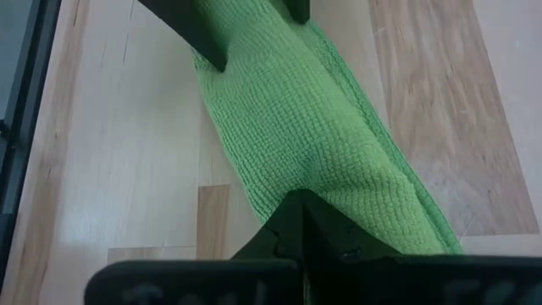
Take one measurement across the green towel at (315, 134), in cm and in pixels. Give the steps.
Actual span ≈ 6.4 cm
Edges: (242, 182), (367, 101)
Span in the image = √((367 - 242)² + (182 - 101)²) = 149 px
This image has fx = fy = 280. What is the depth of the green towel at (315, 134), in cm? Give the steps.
Distance = focal length × actual span / span in the image = 280 × 6.4 / 149 = 12.0 cm
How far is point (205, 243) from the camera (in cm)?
11.2
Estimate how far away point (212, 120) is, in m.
0.127
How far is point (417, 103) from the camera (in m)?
0.115
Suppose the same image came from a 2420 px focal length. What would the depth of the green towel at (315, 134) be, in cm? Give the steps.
Distance = focal length × actual span / span in the image = 2420 × 6.4 / 149 = 103.9 cm
